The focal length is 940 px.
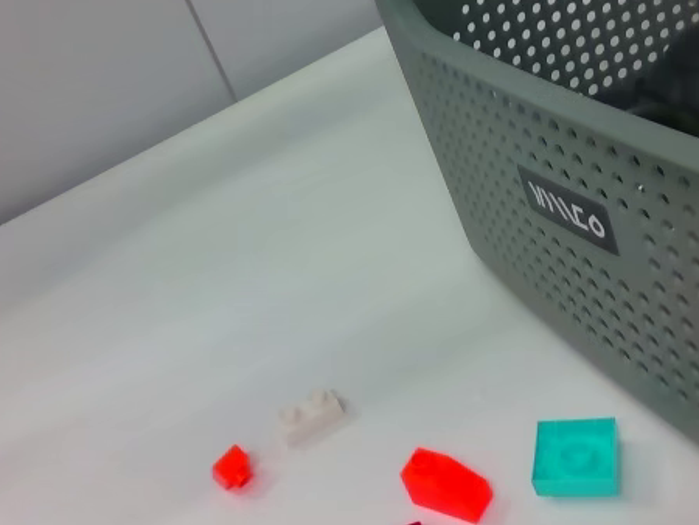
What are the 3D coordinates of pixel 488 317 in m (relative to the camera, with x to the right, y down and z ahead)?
(0.069, 0.027, 0.467)

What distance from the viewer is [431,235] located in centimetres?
54.0

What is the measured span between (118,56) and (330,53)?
0.624 feet

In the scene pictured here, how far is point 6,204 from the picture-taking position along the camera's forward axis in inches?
31.39

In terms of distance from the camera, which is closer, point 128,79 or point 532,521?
point 532,521

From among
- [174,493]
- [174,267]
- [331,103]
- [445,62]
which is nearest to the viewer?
[445,62]

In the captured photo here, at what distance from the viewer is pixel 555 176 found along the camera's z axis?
33.7cm

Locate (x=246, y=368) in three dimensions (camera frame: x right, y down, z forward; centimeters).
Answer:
(-5.5, 5.7, 50.7)

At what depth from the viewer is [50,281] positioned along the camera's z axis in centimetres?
66.7

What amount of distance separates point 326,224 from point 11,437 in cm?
22.1

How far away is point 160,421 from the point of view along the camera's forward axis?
49.9 centimetres

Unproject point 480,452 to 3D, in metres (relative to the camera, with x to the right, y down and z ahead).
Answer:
(0.056, 0.081, 0.403)

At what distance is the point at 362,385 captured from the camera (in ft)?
1.516

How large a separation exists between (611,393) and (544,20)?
0.709 feet

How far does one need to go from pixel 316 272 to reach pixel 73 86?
1.128ft

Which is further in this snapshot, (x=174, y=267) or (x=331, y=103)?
(x=331, y=103)

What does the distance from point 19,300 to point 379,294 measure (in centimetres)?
28.7

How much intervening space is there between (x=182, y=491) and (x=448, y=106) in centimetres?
21.9

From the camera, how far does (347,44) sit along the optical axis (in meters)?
0.849

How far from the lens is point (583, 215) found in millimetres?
335

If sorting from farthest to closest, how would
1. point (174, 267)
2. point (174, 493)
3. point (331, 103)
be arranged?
point (331, 103), point (174, 267), point (174, 493)

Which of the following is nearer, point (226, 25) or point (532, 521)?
point (532, 521)

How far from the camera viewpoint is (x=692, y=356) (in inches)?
12.62
